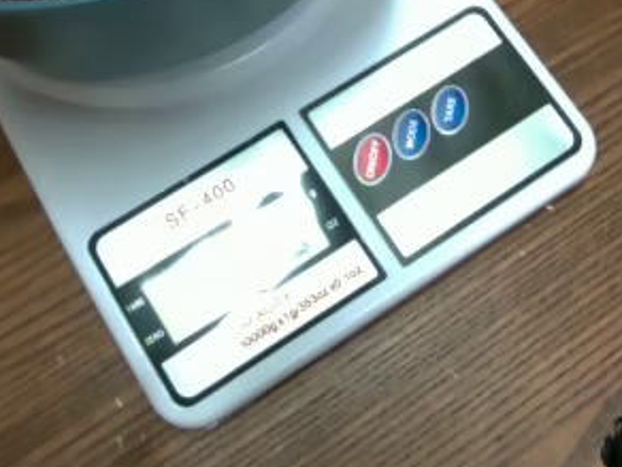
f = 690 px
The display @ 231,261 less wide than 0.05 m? no
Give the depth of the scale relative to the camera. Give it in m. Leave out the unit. 0.205
